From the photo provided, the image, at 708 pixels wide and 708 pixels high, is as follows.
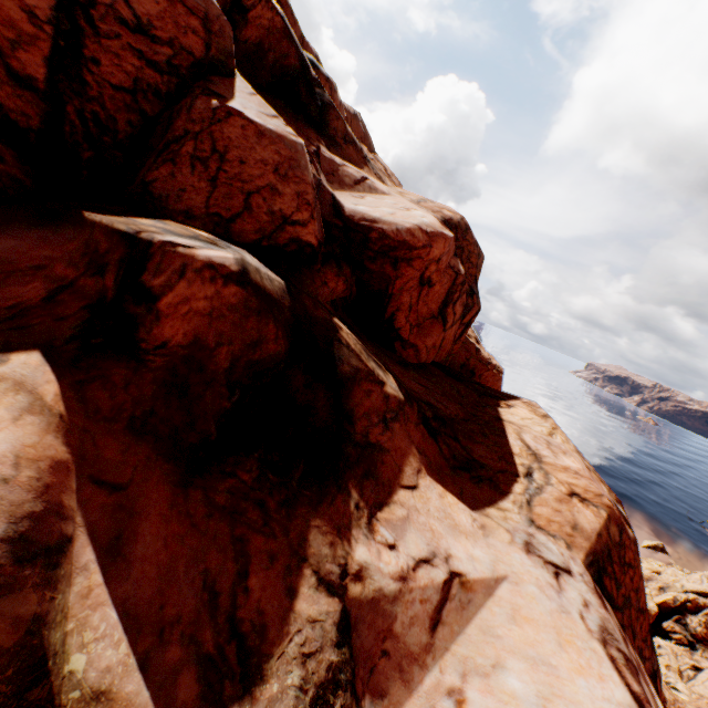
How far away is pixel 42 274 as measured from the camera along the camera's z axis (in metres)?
6.13

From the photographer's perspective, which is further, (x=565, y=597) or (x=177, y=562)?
(x=565, y=597)

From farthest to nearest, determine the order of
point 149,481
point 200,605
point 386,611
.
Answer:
point 386,611 > point 149,481 > point 200,605

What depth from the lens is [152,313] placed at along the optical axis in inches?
258

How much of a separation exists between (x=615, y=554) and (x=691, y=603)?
2935 cm

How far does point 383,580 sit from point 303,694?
225 cm

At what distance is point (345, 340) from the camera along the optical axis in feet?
32.2

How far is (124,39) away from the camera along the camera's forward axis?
954 centimetres

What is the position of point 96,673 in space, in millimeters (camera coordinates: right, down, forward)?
(-2820, 3499, 3881)

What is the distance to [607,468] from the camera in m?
66.9

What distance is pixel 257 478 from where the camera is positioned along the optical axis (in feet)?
22.5

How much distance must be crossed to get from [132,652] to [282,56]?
67.8ft

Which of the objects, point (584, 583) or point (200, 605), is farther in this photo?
point (584, 583)

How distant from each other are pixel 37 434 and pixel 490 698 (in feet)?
27.8

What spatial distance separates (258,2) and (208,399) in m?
17.4

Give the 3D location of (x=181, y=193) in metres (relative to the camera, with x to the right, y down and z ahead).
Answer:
(-4.62, -4.33, 9.52)

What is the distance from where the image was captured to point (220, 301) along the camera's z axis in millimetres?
6828

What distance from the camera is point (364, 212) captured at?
513 inches

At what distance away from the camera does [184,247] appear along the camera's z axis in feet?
20.2

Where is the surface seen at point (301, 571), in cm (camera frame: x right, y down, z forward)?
(-93, 383, 624)

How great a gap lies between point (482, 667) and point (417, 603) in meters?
1.60

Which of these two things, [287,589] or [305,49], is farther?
[305,49]

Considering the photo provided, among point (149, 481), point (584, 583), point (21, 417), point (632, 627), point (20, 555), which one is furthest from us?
point (632, 627)
